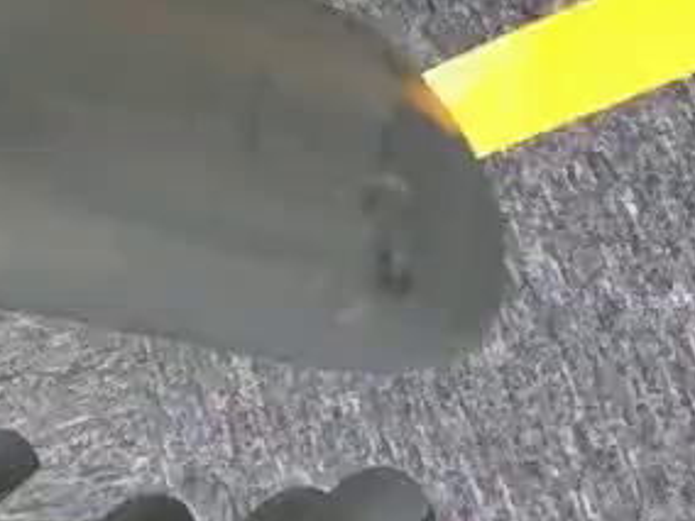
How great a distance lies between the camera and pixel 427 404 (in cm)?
64.7

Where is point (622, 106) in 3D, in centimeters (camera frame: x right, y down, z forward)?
(14.1, -8.2, 59.3)

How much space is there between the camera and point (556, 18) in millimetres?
603

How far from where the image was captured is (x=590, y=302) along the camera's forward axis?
0.607 meters

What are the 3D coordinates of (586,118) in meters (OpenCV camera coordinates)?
(0.124, -0.077, 0.601)

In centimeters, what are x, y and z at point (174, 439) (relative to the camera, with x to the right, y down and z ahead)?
(-11.9, 12.3, 72.1)

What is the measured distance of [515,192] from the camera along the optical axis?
61.7cm

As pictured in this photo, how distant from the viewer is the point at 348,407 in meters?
0.668

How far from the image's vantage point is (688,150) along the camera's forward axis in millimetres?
582

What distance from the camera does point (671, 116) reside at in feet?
1.919

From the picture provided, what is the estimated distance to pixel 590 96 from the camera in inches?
23.62

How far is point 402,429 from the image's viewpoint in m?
0.655
